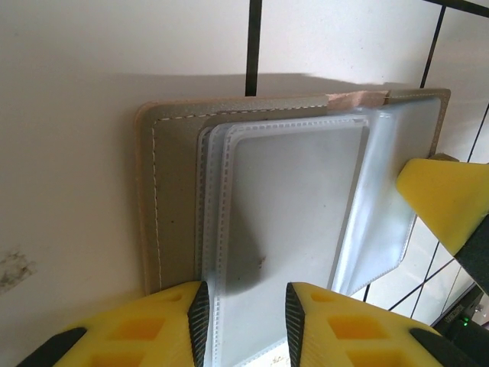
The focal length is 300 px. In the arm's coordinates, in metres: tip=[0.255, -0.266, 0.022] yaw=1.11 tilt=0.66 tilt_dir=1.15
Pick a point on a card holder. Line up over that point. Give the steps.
Card holder: pixel (172, 191)
Going straight down, the gripper lands at: (242, 290)
Gap right in the picture ≈ -0.018 m
Gap up in the picture ≈ 0.038 m
Picture right, in the arm's axes = (cos(yaw), sin(yaw)) = (cos(1.11), sin(1.11)) = (0.445, 0.896)
Picture up, in the arm's axes = (-sin(yaw), cos(yaw)) = (-0.896, 0.445)
Move = gap right * picture right + gap up * picture up = -0.018 * (0.445, 0.896) + 0.038 * (-0.896, 0.445) = (-0.042, 0.001) m
New position = tip + move = (0.255, -0.266) + (-0.042, 0.001) = (0.213, -0.265) m
Distance to move = sqrt((-0.042)^2 + 0.001^2) = 0.042 m
Lined up already (within 0.02 m)? 0.042 >= 0.02, so no
